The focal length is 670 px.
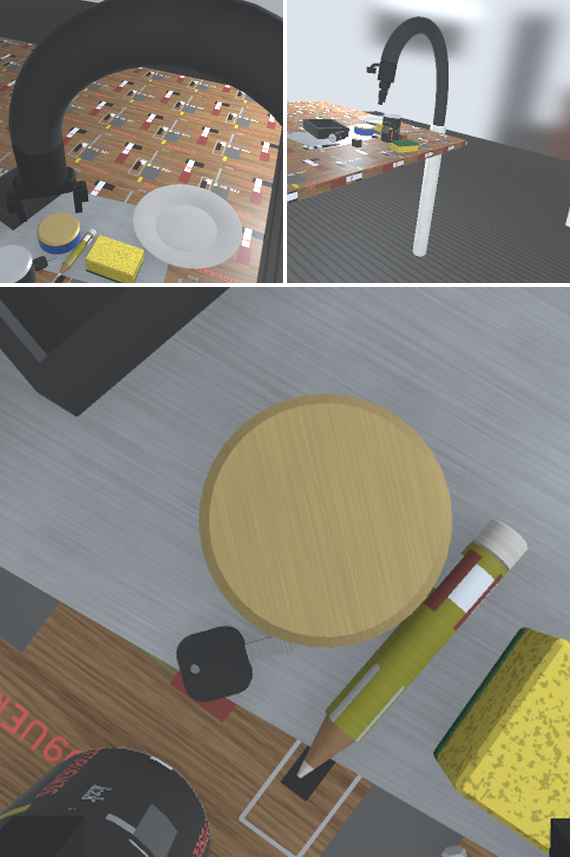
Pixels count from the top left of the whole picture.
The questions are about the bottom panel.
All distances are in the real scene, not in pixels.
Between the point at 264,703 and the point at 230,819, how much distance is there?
0.154 ft

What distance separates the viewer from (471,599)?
0.780 feet

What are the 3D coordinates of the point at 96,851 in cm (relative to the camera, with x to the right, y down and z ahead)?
(-4.9, 7.3, 17.5)

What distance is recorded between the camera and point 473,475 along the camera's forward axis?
25.3cm

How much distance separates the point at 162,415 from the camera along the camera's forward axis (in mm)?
255

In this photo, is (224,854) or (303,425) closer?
(303,425)

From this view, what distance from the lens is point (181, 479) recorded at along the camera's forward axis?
256mm

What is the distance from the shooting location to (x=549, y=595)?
0.253m

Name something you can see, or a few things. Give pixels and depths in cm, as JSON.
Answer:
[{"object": "key", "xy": [223, 661], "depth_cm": 25.3}, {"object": "sponge", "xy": [564, 746], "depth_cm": 21.6}, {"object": "marker", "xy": [416, 640], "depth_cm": 23.8}, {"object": "can", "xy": [325, 520], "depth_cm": 22.0}]

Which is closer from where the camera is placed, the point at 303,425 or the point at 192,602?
the point at 303,425

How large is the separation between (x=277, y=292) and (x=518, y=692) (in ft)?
0.557

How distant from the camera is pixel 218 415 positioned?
0.255 metres

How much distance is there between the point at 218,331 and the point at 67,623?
0.125 m

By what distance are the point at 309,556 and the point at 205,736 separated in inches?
3.43

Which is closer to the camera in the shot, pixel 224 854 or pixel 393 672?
pixel 393 672

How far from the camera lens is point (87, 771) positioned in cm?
22.6

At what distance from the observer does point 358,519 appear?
0.219 metres

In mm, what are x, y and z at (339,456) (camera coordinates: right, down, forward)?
(18, -38, 219)
